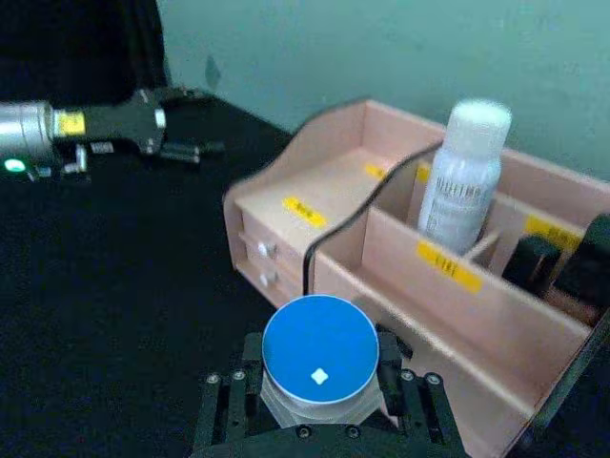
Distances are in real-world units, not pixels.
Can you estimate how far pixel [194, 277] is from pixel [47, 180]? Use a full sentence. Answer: Between pixel [47, 180] and pixel [194, 277], the distance is 31.8 cm.
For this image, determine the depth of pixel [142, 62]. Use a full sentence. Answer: Relative to the camera, pixel [142, 62] sits at a depth of 88.9 cm.
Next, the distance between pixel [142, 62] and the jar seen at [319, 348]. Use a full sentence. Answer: The distance of pixel [142, 62] from the jar seen at [319, 348] is about 94.7 cm.
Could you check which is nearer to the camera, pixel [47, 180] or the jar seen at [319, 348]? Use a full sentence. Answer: Out of pixel [47, 180] and the jar seen at [319, 348], closest to the camera is the jar seen at [319, 348].
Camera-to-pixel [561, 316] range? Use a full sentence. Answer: Pixel [561, 316] sits 21.2 cm from the camera.
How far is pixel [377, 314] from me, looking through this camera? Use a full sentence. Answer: Pixel [377, 314] has a depth from the camera of 24.6 cm.
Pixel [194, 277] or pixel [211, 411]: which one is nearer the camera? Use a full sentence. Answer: Between pixel [194, 277] and pixel [211, 411], the one more in the foreground is pixel [211, 411].
